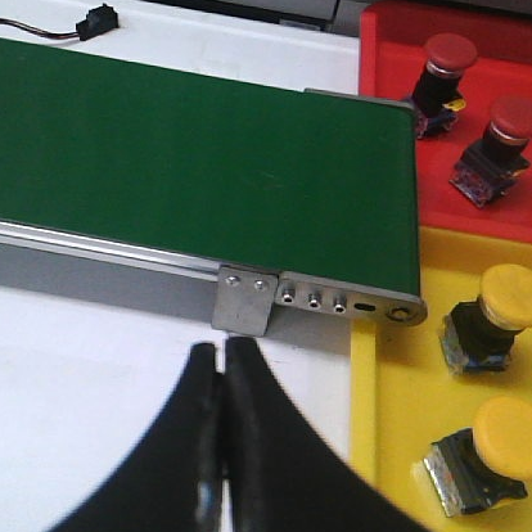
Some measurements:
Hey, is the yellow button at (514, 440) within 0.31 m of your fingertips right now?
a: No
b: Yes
b

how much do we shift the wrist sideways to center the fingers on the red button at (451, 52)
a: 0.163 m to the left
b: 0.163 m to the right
b

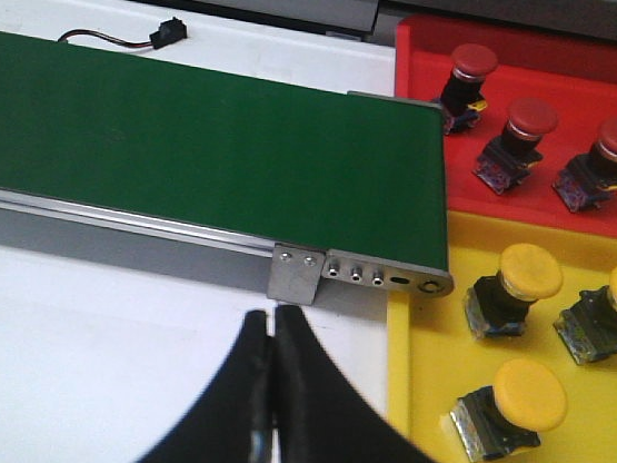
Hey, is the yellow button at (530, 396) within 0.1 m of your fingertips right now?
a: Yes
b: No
b

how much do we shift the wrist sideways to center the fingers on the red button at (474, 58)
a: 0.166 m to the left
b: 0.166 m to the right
b

